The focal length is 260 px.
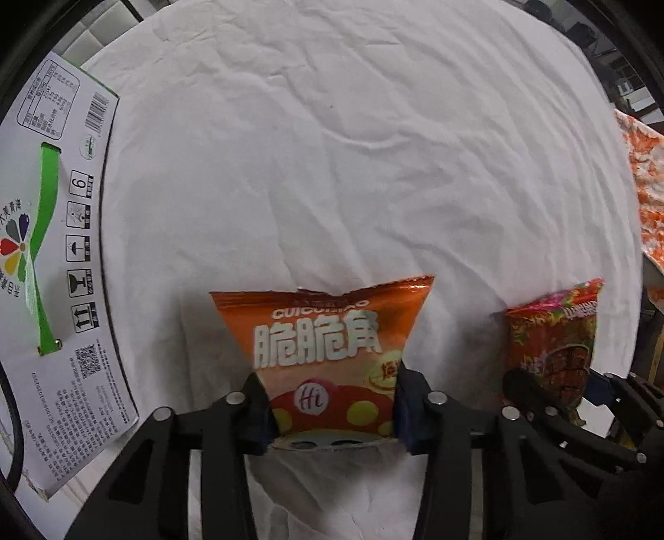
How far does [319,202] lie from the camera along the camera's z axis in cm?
9.1

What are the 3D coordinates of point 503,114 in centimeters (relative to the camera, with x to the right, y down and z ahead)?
(8.4, -8.4, 8.6)

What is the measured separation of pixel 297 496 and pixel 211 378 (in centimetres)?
8.2

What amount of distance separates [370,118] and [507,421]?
12.4 cm

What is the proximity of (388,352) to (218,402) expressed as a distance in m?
0.059

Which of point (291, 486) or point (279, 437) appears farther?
point (291, 486)

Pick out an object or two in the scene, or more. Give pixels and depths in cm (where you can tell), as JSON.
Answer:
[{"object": "orange snack bag", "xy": [328, 352], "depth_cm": 7.6}, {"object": "white cardboard box", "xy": [54, 257]}, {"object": "wrinkled white cloth", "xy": [352, 166], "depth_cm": 9.0}, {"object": "red pack", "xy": [554, 352]}]

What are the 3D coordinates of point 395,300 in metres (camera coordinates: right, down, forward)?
(0.019, 0.006, 0.080)

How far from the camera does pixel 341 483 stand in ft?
0.323

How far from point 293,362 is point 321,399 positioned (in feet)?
0.050

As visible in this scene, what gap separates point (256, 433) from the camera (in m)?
0.065

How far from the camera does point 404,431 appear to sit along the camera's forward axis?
69mm

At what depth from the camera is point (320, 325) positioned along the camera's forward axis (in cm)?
7.9

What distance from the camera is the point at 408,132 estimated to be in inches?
3.51

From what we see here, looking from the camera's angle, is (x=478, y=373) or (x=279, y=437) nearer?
(x=279, y=437)

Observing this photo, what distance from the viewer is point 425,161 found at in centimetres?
9.0

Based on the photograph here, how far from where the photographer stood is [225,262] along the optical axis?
0.298 ft
